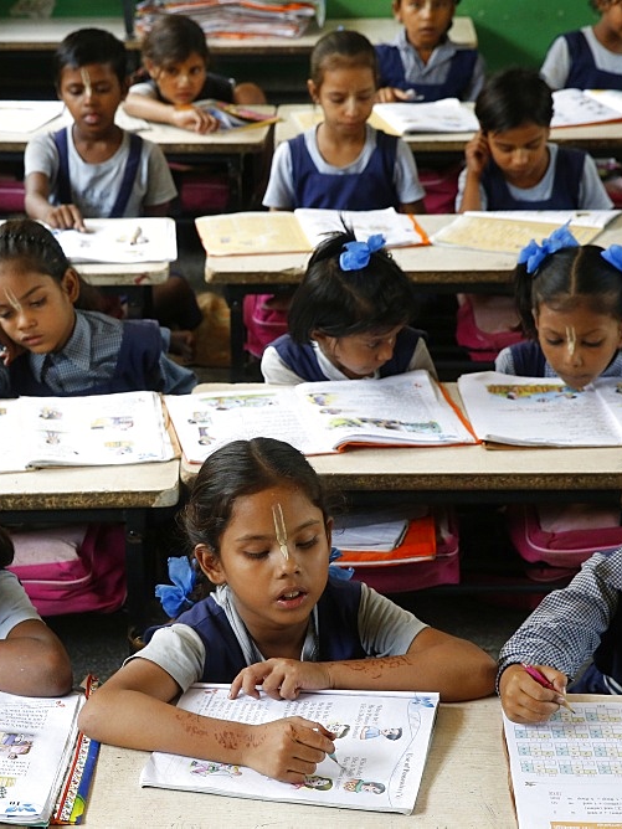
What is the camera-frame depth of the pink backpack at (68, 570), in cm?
235.5
